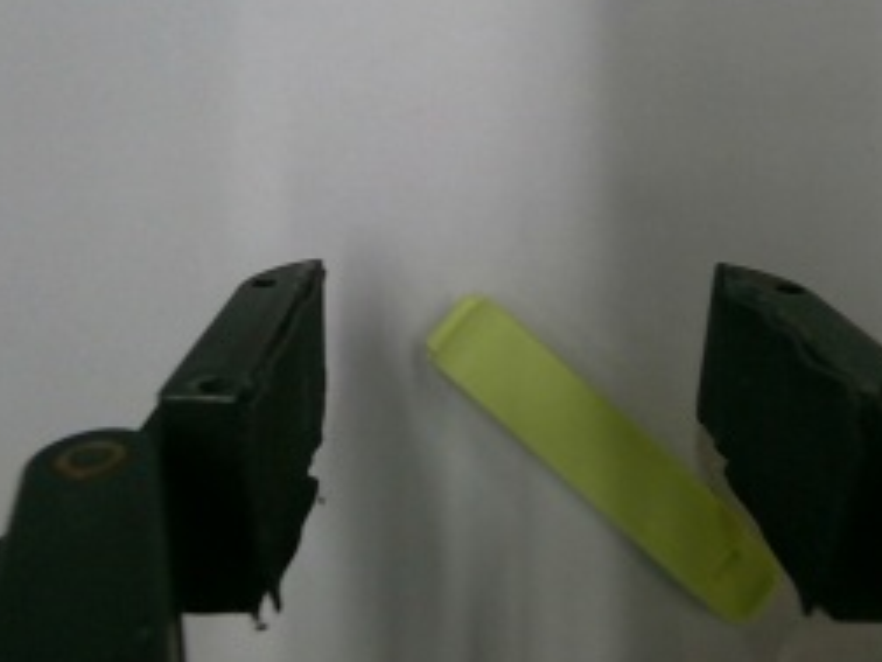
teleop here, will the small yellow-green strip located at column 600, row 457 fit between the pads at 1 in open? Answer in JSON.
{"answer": true}

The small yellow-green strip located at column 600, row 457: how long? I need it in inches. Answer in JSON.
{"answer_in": 3}

